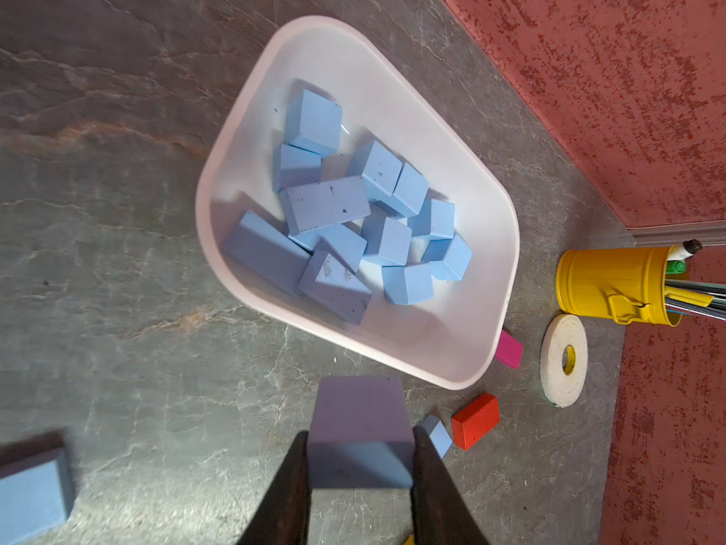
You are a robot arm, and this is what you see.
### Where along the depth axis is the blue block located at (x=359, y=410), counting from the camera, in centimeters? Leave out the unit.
9.4

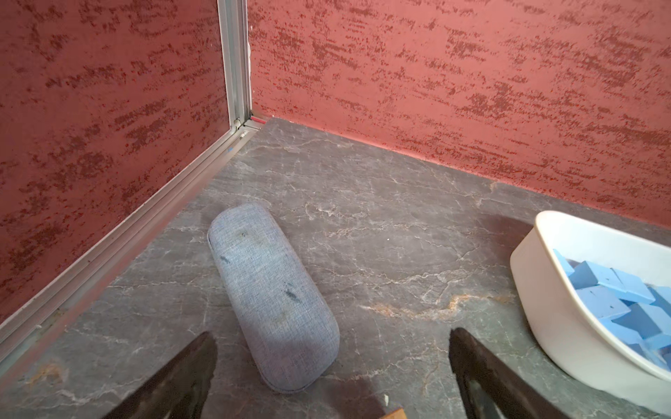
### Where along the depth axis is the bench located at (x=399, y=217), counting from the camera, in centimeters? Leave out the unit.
31.6

